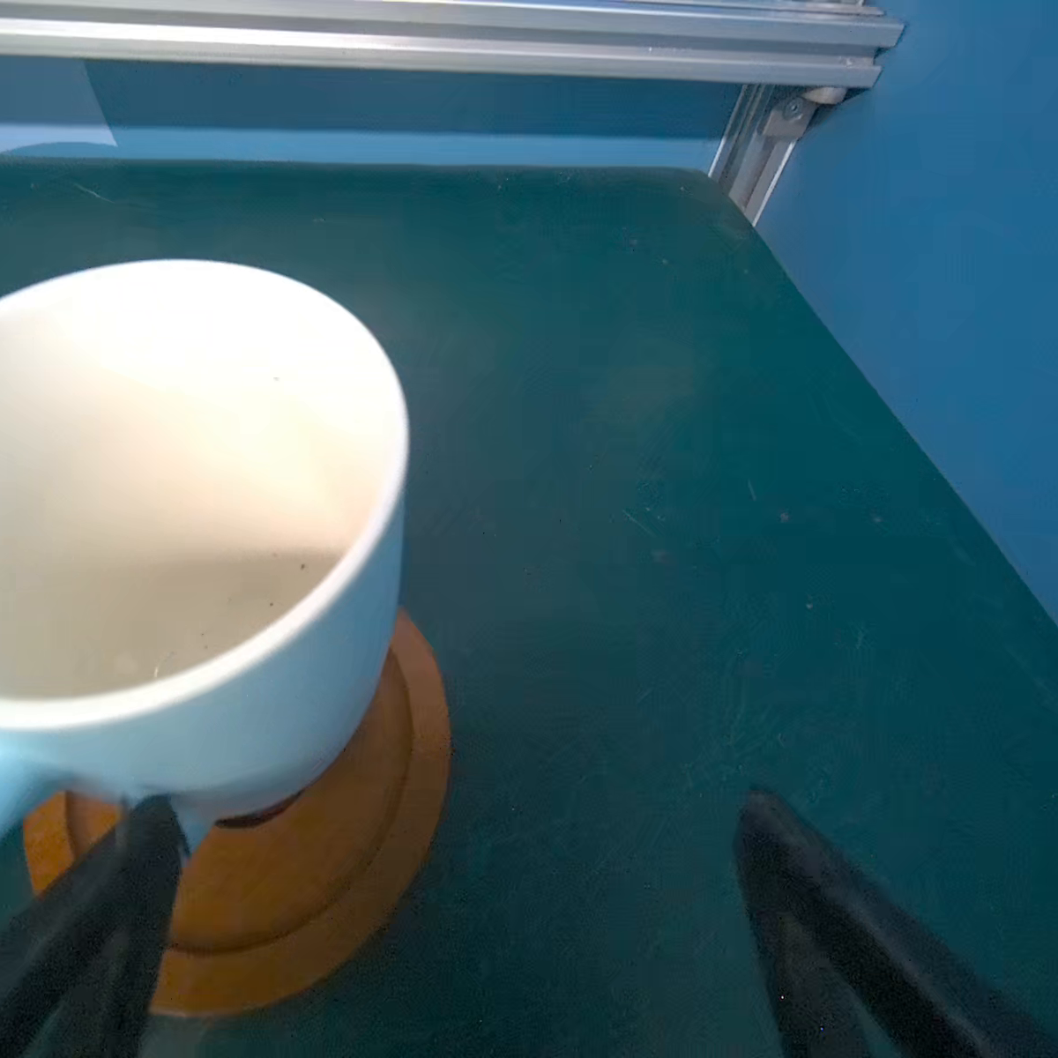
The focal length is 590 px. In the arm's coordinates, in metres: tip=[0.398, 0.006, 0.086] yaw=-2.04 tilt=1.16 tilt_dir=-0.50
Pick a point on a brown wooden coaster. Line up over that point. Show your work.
Brown wooden coaster: pixel (294, 887)
Going straight down, the gripper lands at: (412, 899)
Offset right in the image ≈ -0.030 m
Offset up in the image ≈ 0.001 m
Image right, in the arm's axes = (cos(yaw), sin(yaw)) = (cos(-2.04), sin(-2.04)) = (-0.452, -0.892)
Image up, in the arm's axes = (-sin(yaw), cos(yaw)) = (0.892, -0.452)
Move = offset right · image right + offset up · image up = -0.030 · (-0.452, -0.892) + 0.001 · (0.892, -0.452) = (0.014, 0.026) m
Target = tip + move = (0.398, 0.006) + (0.014, 0.026) = (0.412, 0.032) m
Distance to move = √(0.014² + 0.026²) = 0.030 m
Lined up before the move (within 0.02 m)? 0.030 ≥ 0.02, so no
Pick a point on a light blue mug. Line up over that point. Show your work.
Light blue mug: pixel (171, 453)
Going straight down, the gripper lands at: (412, 899)
Offset right in the image ≈ -0.055 m
Offset up in the image ≈ 0.060 m
Image right, in the arm's axes = (cos(yaw), sin(yaw)) = (cos(-2.04), sin(-2.04)) = (-0.452, -0.892)
Image up, in the arm's axes = (-sin(yaw), cos(yaw)) = (0.892, -0.452)
Move = offset right · image right + offset up · image up = -0.055 · (-0.452, -0.892) + 0.060 · (0.892, -0.452) = (0.078, 0.022) m
Target = tip + move = (0.398, 0.006) + (0.078, 0.022) = (0.476, 0.028) m
Distance to move = √(0.078² + 0.022²) = 0.081 m
Lined up before the move (within 0.02 m)? 0.081 ≥ 0.02, so no
